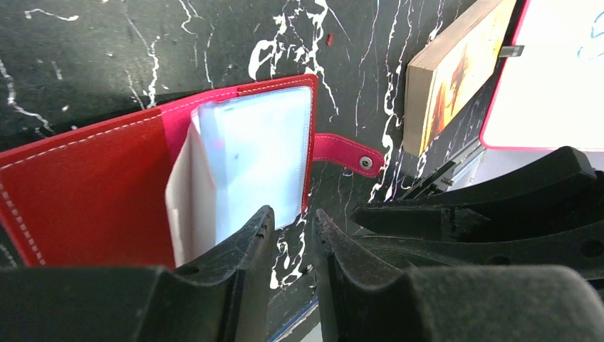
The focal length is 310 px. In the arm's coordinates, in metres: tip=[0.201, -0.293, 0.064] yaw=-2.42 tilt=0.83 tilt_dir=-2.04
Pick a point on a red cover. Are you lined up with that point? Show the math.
Red cover: at (85, 178)
Going straight down, the gripper lands at: (246, 180)
Error right in the picture: about -0.069 m
Error up in the picture: about 0.034 m
Picture right, in the arm's axes = (cos(yaw), sin(yaw)) = (cos(-2.42), sin(-2.42)) = (-0.751, -0.661)
Picture up, in the arm's axes = (-sin(yaw), cos(yaw)) = (0.661, -0.751)
Move = error right * picture right + error up * picture up = -0.069 * (-0.751, -0.661) + 0.034 * (0.661, -0.751) = (0.074, 0.020) m
New position = tip + move = (0.201, -0.293) + (0.074, 0.020) = (0.275, -0.273) m
Distance to move = sqrt(0.074^2 + 0.020^2) = 0.077 m
Lined up (within 0.02 m)? 0.077 >= 0.02, so no
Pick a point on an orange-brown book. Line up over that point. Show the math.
Orange-brown book: at (451, 67)
Going straight down, the gripper lands at: (246, 180)
Error right in the picture: about 0.228 m
Error up in the picture: about 0.021 m
Picture right, in the arm's axes = (cos(yaw), sin(yaw)) = (cos(-2.42), sin(-2.42)) = (-0.751, -0.661)
Picture up, in the arm's axes = (-sin(yaw), cos(yaw)) = (0.661, -0.751)
Move = error right * picture right + error up * picture up = 0.228 * (-0.751, -0.661) + 0.021 * (0.661, -0.751) = (-0.157, -0.166) m
New position = tip + move = (0.201, -0.293) + (-0.157, -0.166) = (0.044, -0.459) m
Distance to move = sqrt((-0.157)^2 + (-0.166)^2) = 0.228 m
Lined up before the move (within 0.02 m)? 0.228 >= 0.02, so no
